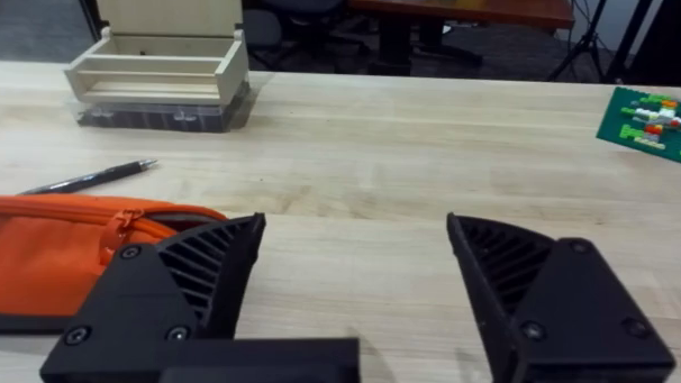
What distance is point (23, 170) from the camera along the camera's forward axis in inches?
18.11

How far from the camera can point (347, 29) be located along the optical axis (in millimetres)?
3082

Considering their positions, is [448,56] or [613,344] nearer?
[613,344]

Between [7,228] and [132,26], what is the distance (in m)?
0.36

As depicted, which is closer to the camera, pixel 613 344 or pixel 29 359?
pixel 613 344

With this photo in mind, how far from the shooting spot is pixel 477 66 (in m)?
2.65

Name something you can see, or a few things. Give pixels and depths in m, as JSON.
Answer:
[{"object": "pen", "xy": [90, 178], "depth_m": 0.437}, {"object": "bag", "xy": [55, 252], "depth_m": 0.281}]

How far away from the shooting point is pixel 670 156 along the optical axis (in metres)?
0.47

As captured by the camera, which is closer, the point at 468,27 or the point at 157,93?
the point at 157,93

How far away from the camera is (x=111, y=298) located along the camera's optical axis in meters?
0.12

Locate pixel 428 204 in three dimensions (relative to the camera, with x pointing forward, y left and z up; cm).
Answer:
(41.4, -8.9, -1.4)

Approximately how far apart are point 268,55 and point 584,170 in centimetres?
235.1

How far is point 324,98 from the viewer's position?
1.899 feet

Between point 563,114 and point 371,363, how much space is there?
440 mm

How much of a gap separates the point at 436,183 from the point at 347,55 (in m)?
2.49

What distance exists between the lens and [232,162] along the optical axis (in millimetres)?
469

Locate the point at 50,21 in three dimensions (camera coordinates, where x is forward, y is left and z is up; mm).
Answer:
(3012, 2101, 1231)

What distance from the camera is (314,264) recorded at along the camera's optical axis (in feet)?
1.18
